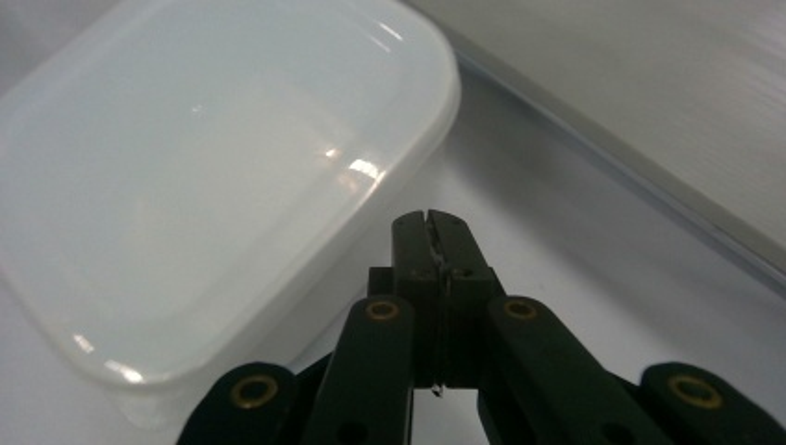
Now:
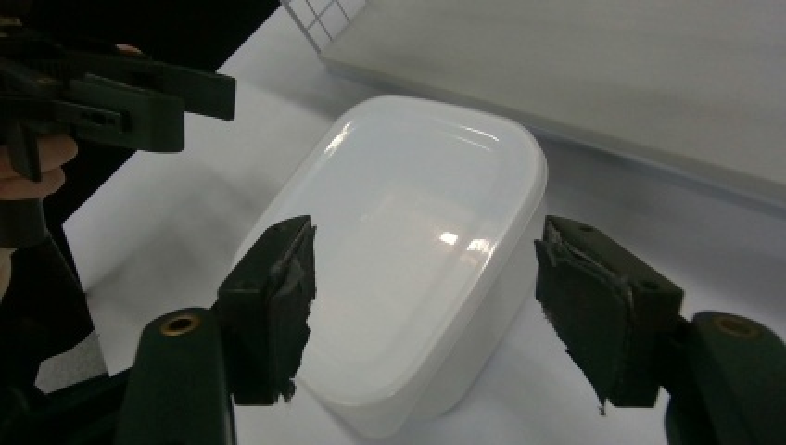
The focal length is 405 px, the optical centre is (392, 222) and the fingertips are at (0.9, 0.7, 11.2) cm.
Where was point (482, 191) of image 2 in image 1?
[374, 107]
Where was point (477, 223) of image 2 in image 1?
[358, 149]
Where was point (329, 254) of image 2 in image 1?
[129, 148]
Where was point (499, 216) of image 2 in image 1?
[387, 145]
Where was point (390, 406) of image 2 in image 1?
[181, 388]
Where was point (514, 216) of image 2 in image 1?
[408, 147]
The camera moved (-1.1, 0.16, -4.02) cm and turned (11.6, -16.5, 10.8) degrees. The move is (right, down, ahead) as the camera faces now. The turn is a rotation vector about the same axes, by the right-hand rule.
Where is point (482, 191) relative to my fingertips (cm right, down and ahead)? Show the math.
Same point in image 1: (374, 107)
Lens distortion: small
Without the rotation = (374, 107) rotated by (-11.6, 16.5, -10.8) degrees = (477, 185)
Shift in y = 185 - 191 = -6 px, too small to triangulate
Depth by eye ≈ 14.7 cm
Right of the camera = (x - centre x) × depth / focal length = (482 - 392) × 14.7 / 405 = 3.3 cm
Down from the camera = (y - centre y) × depth / focal length = (191 - 222) × 14.7 / 405 = -1.1 cm
From the fingertips = (right, down, depth) - fingertips = (3.3, -1.1, 14.7) - (0.9, 0.7, 11.2) = (2.4, -1.8, 3.5) cm
Between the fingers? no
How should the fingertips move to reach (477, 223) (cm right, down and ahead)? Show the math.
Same point in image 1: (358, 149)
Lens distortion: small
Without the rotation = (358, 149) rotated by (-11.6, 16.5, -10.8) degrees = (470, 228)
Shift in x = 470 - 477 = -7 px, too small to triangulate
Depth by eye ≈ 14.1 cm
Right of the camera = (x - centre x) × depth / focal length = (477 - 392) × 14.1 / 405 = 3.0 cm
Down from the camera = (y - centre y) × depth / focal length = (223 - 222) × 14.1 / 405 = 0.0 cm
From the fingertips = (right, down, depth) - fingertips = (3.0, 0.0, 14.1) - (0.9, 0.7, 11.2) = (2.1, -0.7, 2.9) cm
Between the fingers? no
